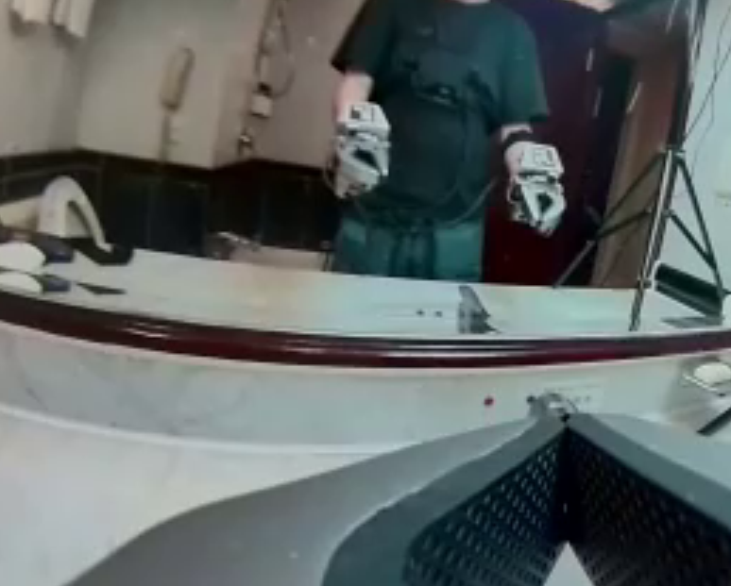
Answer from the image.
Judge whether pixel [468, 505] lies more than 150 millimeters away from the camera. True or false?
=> False.
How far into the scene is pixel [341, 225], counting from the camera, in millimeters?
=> 1097 millimeters or so.
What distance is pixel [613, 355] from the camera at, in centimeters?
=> Around 47.3 centimeters.
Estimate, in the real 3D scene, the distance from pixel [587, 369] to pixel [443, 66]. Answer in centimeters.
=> I get 72.0 centimeters.
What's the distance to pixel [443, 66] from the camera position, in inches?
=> 33.9 inches.
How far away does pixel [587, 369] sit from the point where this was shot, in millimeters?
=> The depth is 479 millimeters.
